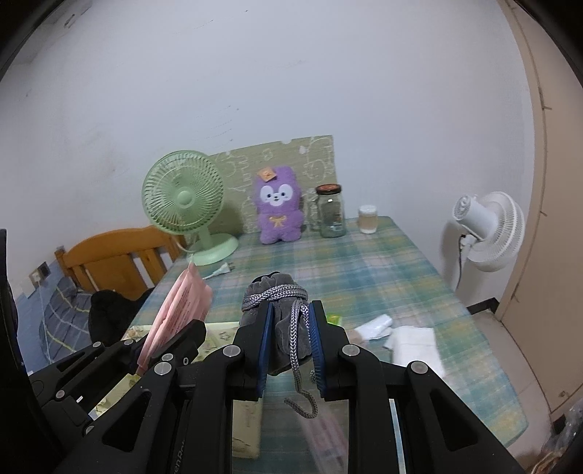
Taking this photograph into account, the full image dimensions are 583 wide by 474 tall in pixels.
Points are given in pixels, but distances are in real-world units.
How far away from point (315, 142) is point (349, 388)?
0.664 m

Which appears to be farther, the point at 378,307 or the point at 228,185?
the point at 228,185

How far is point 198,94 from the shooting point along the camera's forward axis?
20.67 inches

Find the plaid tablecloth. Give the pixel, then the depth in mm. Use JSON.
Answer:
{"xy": [363, 269], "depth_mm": 478}

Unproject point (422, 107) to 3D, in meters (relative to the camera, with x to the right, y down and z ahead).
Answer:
(0.437, -0.473, 0.527)

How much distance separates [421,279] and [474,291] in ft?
2.990

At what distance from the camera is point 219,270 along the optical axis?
549 mm

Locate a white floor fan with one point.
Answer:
(488, 229)

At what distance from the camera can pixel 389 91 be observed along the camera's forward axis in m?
0.515

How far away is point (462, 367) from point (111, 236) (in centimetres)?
114.1

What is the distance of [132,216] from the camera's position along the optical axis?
0.713m

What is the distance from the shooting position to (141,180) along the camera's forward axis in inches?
25.58

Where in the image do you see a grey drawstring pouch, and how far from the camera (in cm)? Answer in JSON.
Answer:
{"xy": [280, 325], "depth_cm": 11.4}

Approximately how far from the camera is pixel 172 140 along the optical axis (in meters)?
0.593

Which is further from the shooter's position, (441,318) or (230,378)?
(441,318)

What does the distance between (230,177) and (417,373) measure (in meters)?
0.702

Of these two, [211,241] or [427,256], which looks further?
[427,256]

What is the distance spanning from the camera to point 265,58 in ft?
1.564

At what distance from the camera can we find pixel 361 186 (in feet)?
2.216

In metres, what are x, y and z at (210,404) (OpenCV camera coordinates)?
(-0.024, 0.046, 0.052)
